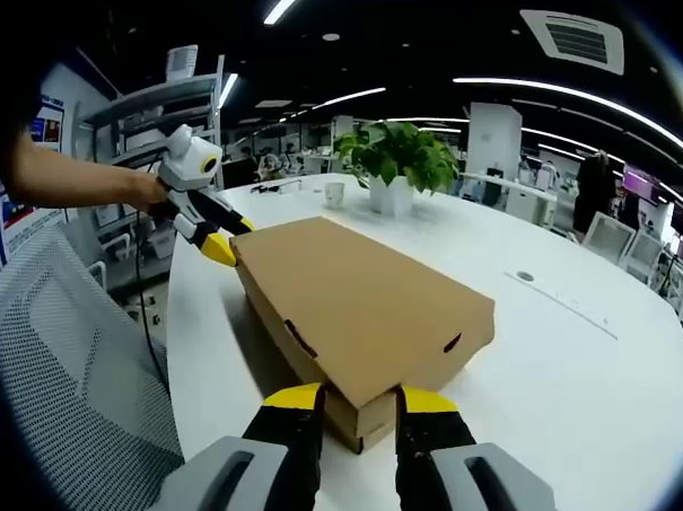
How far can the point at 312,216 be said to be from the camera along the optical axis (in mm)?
729

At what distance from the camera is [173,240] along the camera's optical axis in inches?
75.88

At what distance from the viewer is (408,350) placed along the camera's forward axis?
0.408 ft

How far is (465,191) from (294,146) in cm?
452.4

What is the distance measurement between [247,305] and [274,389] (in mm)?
157

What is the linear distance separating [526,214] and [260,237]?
3143mm

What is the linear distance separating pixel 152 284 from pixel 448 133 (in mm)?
6636

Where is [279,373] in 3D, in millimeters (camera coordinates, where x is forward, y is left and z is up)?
(220, 66, -121)

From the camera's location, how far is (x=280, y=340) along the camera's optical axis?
16.9 cm

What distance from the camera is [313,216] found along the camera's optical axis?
72.9 cm

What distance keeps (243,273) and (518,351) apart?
1.130 ft

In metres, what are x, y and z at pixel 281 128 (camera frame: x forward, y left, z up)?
(5.891, 1.711, 3.598)

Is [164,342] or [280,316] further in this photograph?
[164,342]

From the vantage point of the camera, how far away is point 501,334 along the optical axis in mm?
252

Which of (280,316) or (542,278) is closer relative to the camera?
(280,316)

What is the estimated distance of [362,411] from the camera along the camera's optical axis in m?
0.096

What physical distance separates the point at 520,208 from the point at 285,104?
586.2 centimetres

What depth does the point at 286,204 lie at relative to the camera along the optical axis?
2.918 feet

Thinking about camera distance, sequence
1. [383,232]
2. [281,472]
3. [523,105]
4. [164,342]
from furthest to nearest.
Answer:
[523,105], [164,342], [383,232], [281,472]

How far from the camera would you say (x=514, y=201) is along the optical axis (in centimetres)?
238.0

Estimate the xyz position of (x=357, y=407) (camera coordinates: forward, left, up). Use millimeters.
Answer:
(93, -6, -69)

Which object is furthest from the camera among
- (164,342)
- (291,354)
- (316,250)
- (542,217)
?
(542,217)

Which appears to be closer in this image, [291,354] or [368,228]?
[291,354]
